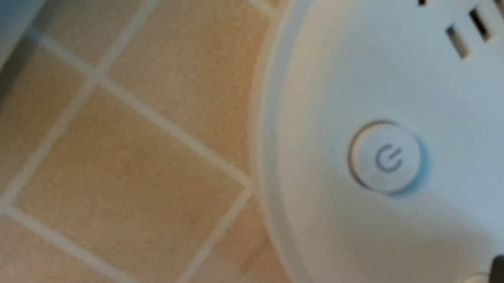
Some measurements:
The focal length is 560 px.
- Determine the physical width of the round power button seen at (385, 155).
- The true width of the round power button seen at (385, 155) is 0.6 in.
